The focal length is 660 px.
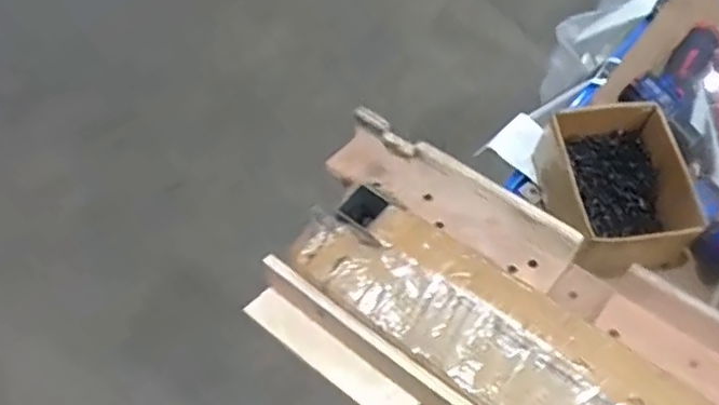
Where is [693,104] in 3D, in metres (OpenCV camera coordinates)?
(0.497, -0.143, 0.956)

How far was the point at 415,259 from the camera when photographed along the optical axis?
1.925 ft

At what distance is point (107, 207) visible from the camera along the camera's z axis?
178.6 cm

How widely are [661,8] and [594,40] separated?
0.534 feet

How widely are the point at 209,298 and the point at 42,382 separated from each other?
41.1 cm

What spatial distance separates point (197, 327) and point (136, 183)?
0.452 m

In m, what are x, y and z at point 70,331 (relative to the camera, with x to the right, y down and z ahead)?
(-0.666, 0.307, 1.570)

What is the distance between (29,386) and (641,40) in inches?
56.80

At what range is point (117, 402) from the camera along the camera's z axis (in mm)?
1533

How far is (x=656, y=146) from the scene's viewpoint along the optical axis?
85.4 cm

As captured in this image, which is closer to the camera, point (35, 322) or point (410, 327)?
point (410, 327)

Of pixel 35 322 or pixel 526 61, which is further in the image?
pixel 526 61

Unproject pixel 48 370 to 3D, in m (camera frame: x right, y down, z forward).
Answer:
(-0.707, 0.393, 1.535)

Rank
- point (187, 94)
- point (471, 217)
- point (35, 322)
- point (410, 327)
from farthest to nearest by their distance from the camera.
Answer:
point (187, 94), point (35, 322), point (471, 217), point (410, 327)

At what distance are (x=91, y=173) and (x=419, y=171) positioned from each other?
4.381 feet

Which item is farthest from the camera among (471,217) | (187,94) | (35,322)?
(187,94)

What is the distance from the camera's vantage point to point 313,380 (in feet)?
4.774

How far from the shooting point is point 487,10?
75.69 inches

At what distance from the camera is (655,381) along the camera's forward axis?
0.515m

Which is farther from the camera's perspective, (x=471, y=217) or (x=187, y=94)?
(x=187, y=94)

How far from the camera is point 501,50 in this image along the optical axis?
76.99 inches

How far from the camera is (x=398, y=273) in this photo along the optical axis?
587 mm

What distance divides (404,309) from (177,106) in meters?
1.412
